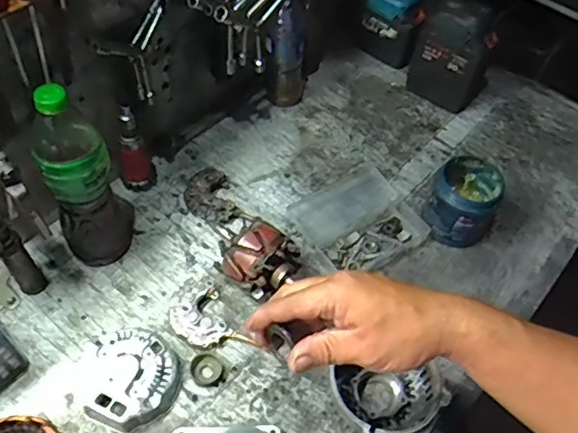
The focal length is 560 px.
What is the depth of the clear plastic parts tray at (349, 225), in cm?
82.4
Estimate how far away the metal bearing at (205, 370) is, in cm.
67.4
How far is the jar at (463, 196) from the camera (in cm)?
79.7
